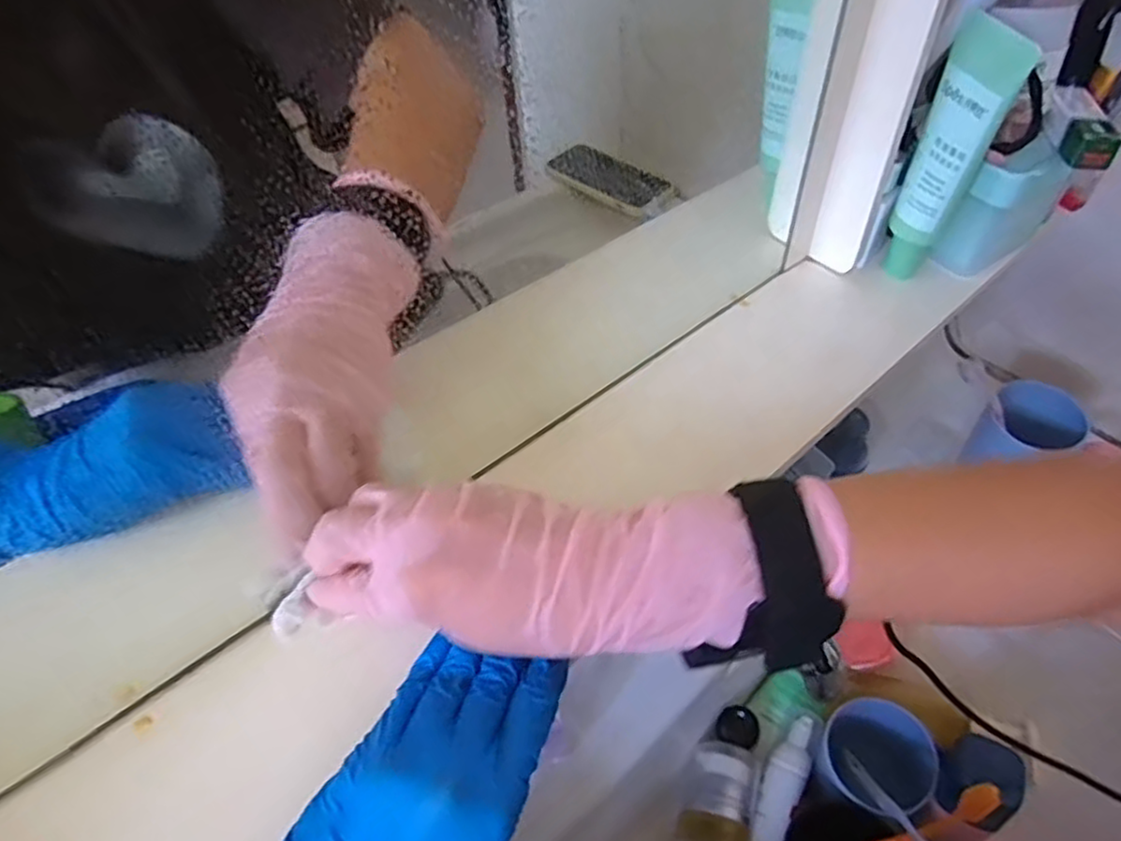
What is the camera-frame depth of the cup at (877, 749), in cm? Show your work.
Edge pixels: (815, 759), (939, 760)
Actual span parallel to the image plane ≈ 10.1 cm
Span in the image = √((939 - 815)² + (760 - 759)²) = 124 px
Focal length ≈ 690 px
Depth = focal length × actual span / span in the image = 690 × 10.1 / 124 = 56.2 cm
